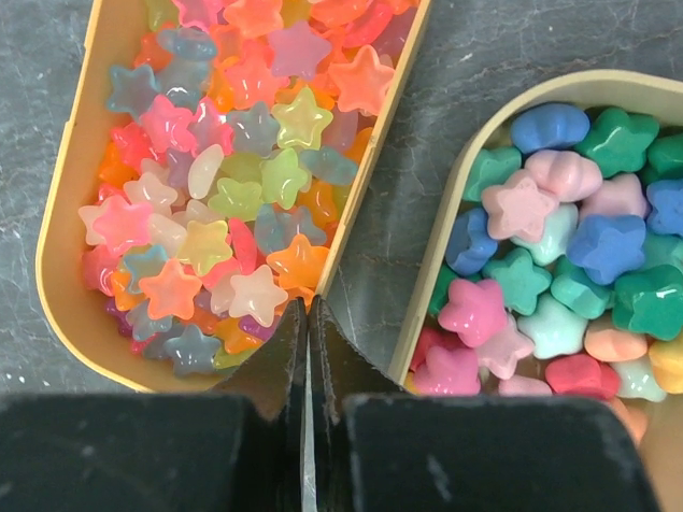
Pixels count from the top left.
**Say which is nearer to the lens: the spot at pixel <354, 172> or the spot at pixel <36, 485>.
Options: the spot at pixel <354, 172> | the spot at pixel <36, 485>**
the spot at pixel <36, 485>

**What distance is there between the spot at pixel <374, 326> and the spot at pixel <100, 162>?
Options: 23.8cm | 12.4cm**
12.4cm

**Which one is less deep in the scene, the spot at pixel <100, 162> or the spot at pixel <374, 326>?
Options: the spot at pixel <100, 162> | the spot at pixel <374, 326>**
the spot at pixel <100, 162>

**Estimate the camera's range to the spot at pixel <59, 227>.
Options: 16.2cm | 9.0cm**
16.2cm

